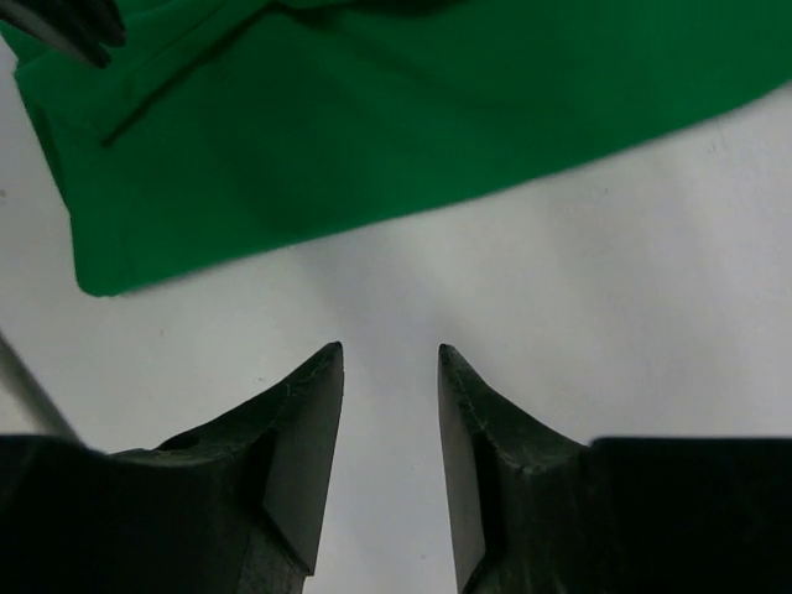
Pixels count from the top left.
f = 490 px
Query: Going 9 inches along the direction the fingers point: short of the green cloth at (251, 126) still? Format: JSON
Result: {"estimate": false}
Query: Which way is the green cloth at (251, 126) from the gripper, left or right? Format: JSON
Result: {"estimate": "left"}
